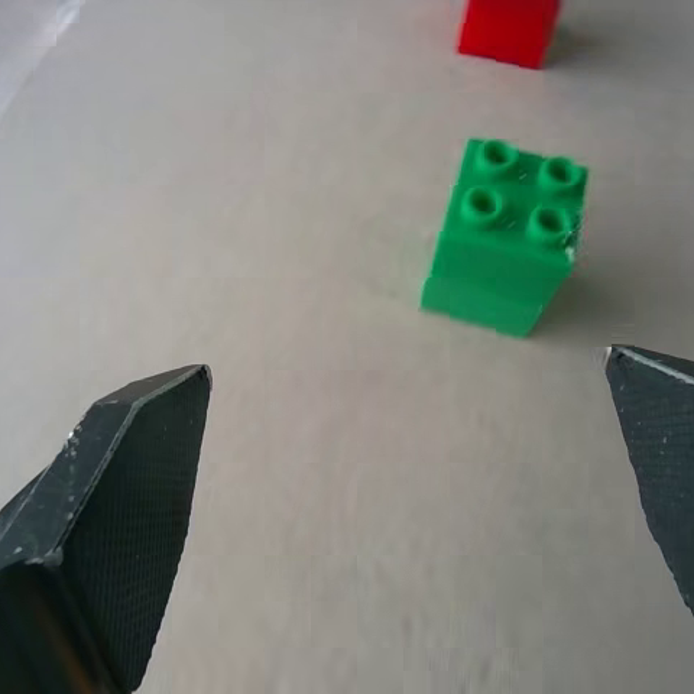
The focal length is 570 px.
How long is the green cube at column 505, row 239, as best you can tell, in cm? About 4.6 cm, I think.
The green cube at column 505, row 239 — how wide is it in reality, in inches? I'd put it at 1.2 in.
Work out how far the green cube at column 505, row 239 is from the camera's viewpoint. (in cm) 13.2 cm, roughly.
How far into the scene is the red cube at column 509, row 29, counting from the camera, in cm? About 19.4 cm.
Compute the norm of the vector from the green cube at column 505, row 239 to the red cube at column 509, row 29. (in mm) About 106 mm, straight-line.
